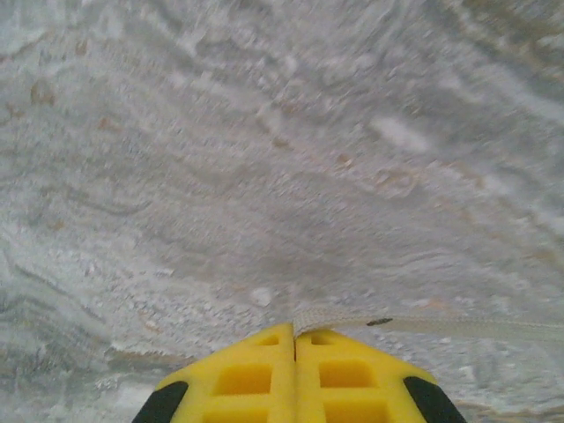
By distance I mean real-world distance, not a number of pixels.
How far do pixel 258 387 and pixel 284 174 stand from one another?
0.421 ft

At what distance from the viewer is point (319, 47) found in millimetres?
189

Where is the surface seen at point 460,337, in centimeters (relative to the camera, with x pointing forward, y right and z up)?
(18.0, 9.2, -6.6)

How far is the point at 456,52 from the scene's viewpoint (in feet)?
0.61

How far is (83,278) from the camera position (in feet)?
0.62

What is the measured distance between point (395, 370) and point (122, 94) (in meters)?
0.19

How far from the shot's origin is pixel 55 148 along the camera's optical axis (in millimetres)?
192

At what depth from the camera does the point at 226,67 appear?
190mm

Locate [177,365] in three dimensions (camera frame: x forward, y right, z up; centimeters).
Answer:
(18.5, -5.9, -8.3)

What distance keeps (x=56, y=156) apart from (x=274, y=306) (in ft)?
0.48

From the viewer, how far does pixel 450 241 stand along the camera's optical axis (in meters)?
0.18

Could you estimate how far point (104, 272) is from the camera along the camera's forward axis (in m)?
0.19

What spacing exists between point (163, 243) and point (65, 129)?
8.5cm

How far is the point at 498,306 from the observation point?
0.18 metres

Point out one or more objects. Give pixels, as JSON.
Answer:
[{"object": "lace", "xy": [422, 323]}]
